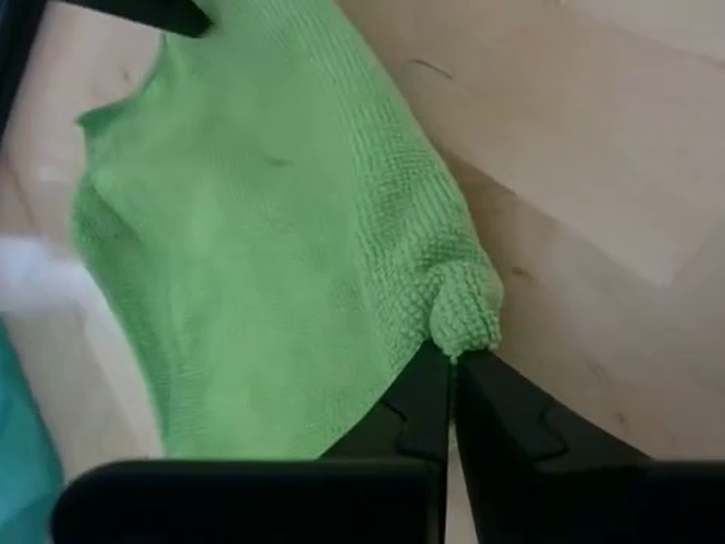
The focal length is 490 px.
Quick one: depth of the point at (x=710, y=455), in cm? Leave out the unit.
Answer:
9.7
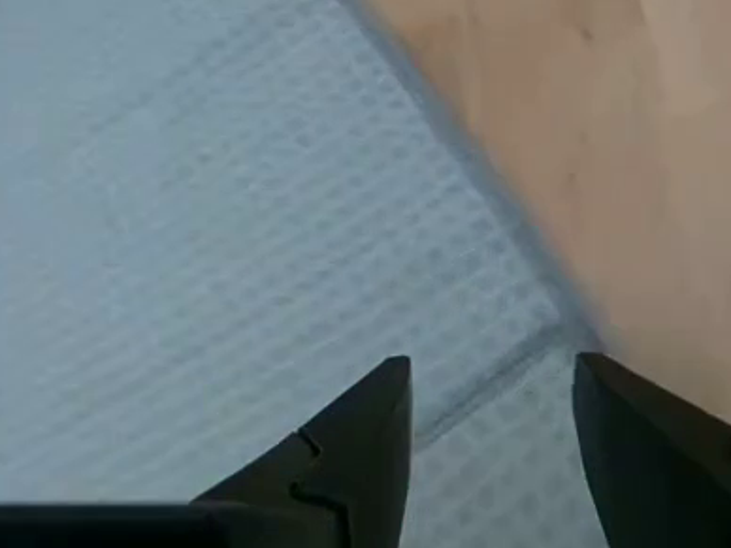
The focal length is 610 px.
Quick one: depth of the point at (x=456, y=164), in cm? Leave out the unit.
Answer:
16.9
